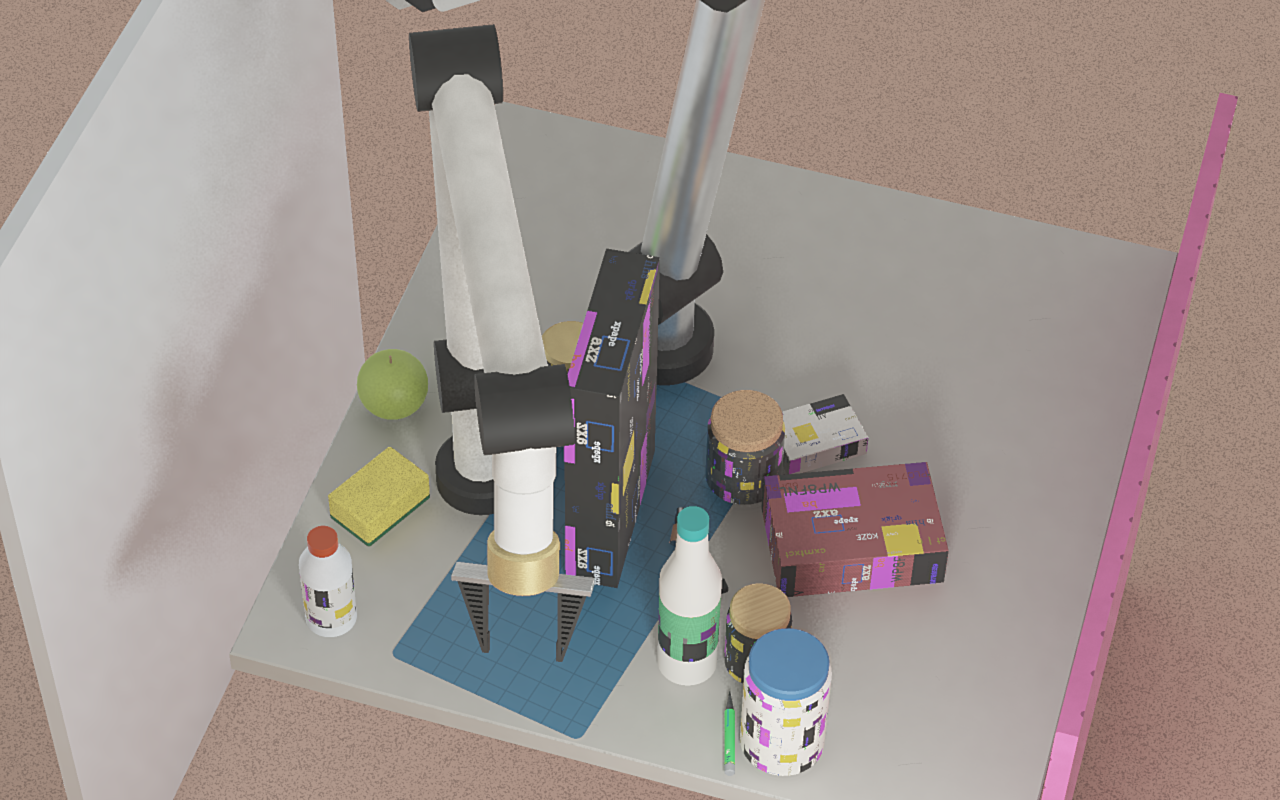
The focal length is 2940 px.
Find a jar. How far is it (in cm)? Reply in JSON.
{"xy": [744, 445], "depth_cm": 300.1}
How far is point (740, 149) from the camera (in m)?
4.291
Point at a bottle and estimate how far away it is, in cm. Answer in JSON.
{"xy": [689, 604], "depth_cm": 282.6}
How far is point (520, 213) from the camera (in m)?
3.346
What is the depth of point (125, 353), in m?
3.050
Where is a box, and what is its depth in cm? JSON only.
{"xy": [854, 529], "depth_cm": 298.9}
